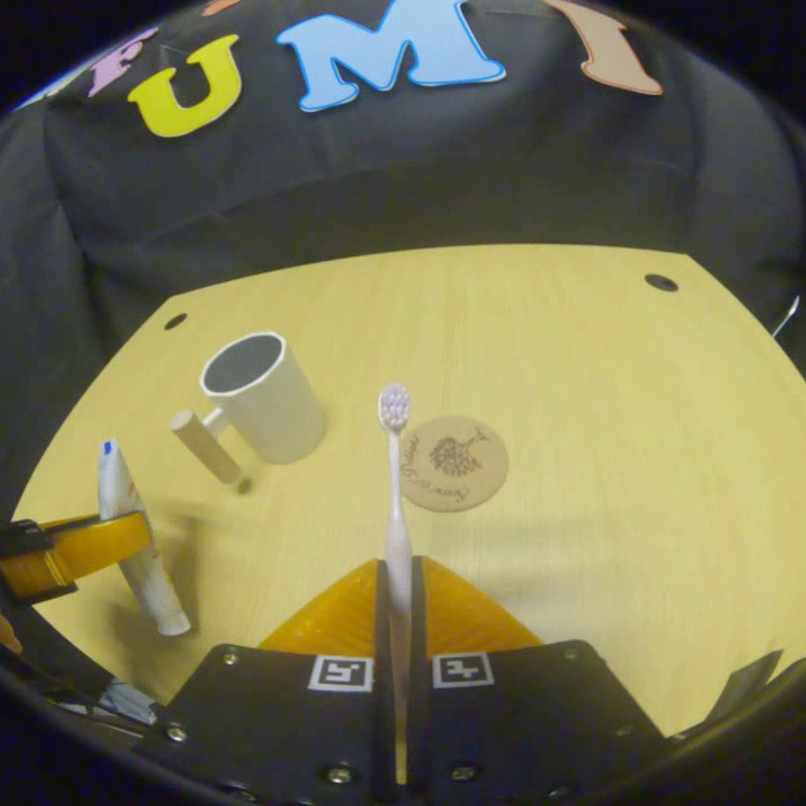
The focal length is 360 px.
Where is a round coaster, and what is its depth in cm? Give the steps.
Pixel: (453, 449)
Edge pixels: (401, 464), (508, 464)
Size in pixels = 508 − 401 = 107 px
Actual size ≈ 9.0 cm
Distance = focal length × actual size / size in pixels = 360 × 9.0 / 107 = 30.3 cm
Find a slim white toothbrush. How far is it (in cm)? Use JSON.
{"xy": [393, 404], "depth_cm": 16.7}
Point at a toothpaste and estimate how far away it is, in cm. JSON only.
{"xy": [120, 502], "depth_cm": 17.9}
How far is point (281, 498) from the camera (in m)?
0.295
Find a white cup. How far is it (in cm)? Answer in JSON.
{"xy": [254, 384], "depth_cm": 23.9}
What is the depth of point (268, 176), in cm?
52.3
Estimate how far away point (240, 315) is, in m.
0.574
